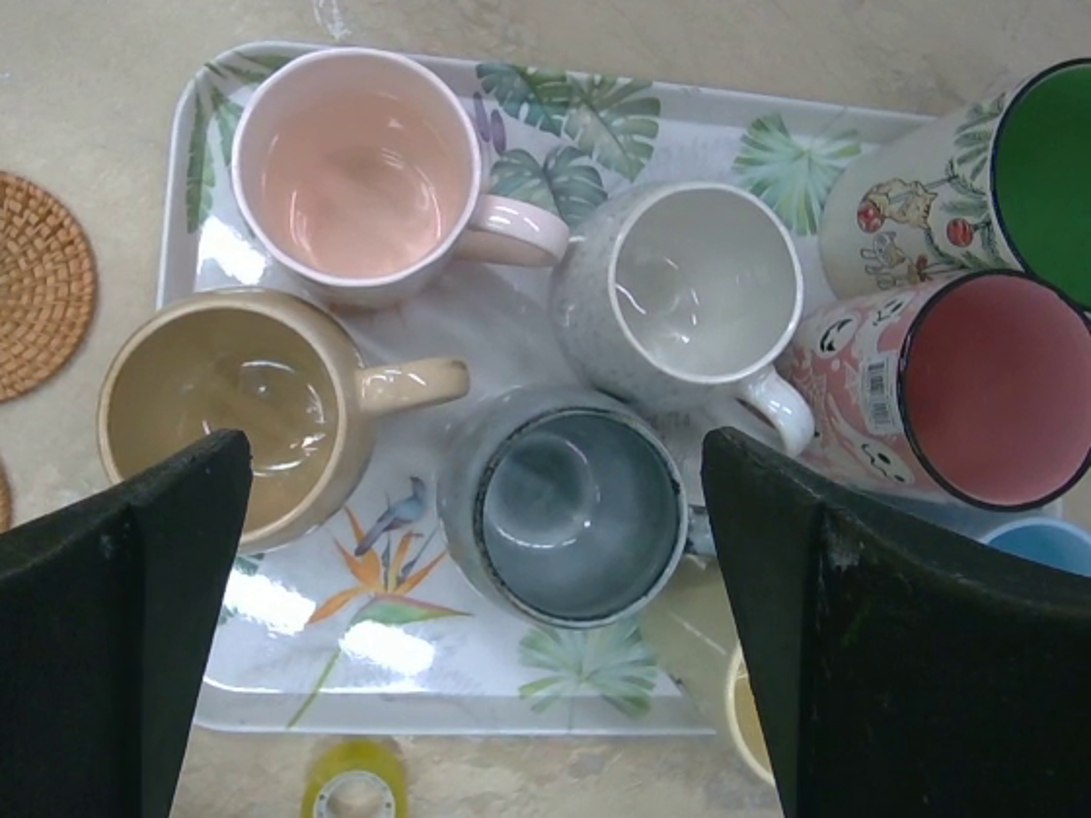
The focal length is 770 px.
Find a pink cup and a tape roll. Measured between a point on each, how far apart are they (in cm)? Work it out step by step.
Pink cup: at (945, 388), depth ≈ 33.8 cm
Tape roll: at (357, 780), depth ≈ 34.0 cm
Difference across the image ≈ 31.6 cm
Depth difference = 34.0 - 33.8 = 0.2 cm
Distance = √(difference across the image² + depth difference²) = √(31.6² + 0.2²) = 31.6 cm
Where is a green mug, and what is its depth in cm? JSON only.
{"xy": [984, 189], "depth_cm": 28.3}
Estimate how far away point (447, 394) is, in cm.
28.4
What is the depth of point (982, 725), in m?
0.067
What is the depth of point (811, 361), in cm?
31.4
